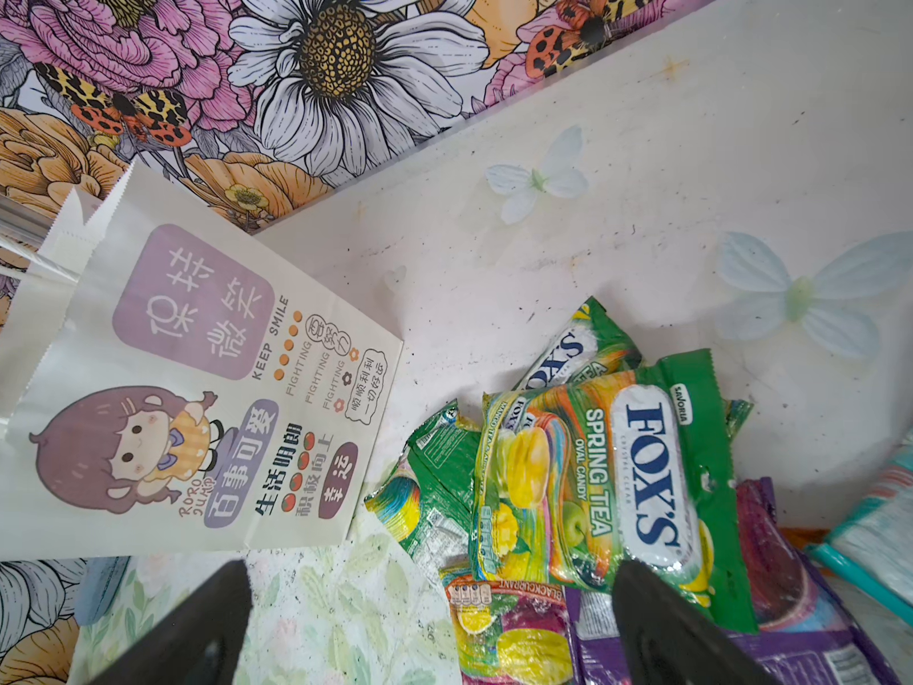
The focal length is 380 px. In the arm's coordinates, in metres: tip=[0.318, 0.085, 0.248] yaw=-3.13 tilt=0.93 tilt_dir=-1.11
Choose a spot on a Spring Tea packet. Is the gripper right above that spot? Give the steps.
Spring Tea packet: pixel (606, 475)
Going straight down, the gripper lands at: (573, 535)
Error right in the picture: about 0.022 m
Error up in the picture: about 0.032 m
Picture right, in the arm's axes = (cos(yaw), sin(yaw)) = (cos(-3.13), sin(-3.13)) = (-1.000, -0.012)
Picture up, in the arm's axes = (-sin(yaw), cos(yaw)) = (0.012, -1.000)
Move = error right * picture right + error up * picture up = 0.022 * (-1.000, -0.012) + 0.032 * (0.012, -1.000) = (-0.022, -0.032) m
Goal = tip + move = (0.318, 0.085) + (-0.022, -0.032) = (0.296, 0.053) m
Length of the move = sqrt((-0.022)^2 + (-0.032)^2) = 0.039 m
Lined up (within 0.02 m)? 0.039 >= 0.02, so no
